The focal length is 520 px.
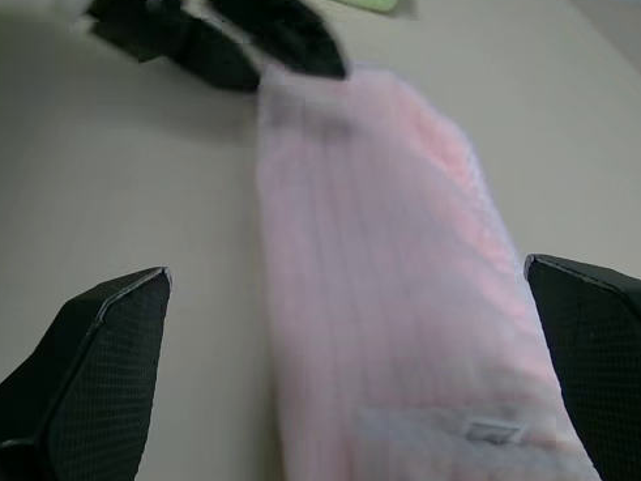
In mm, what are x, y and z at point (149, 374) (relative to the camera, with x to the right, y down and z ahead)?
(-29, 23, 87)

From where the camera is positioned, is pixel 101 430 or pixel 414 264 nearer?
pixel 101 430

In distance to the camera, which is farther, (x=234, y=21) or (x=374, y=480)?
(x=234, y=21)

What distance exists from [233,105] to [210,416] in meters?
0.17

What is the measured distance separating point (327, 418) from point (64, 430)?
11.7 cm

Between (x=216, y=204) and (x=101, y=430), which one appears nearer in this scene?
(x=101, y=430)

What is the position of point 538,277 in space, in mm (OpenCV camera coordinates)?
(42, 7, 101)

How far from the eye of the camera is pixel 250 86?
277 millimetres

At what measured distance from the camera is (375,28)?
15.67 inches

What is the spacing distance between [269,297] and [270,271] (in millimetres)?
13

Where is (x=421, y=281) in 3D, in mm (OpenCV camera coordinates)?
(42, 17, 220)

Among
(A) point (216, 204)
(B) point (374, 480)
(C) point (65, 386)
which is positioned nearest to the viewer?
(C) point (65, 386)

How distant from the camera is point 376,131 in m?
0.29

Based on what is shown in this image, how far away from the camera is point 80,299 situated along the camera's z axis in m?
0.07

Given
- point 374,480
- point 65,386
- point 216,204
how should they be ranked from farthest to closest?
1. point 216,204
2. point 374,480
3. point 65,386

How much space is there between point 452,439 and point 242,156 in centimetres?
15.1

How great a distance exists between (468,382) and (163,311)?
13.0cm

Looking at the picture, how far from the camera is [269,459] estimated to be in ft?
0.50

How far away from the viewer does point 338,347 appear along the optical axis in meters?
0.19

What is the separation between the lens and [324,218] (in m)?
0.23

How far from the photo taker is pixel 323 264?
0.21m

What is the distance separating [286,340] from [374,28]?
11.66 inches

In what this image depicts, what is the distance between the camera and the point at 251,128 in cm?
25.7
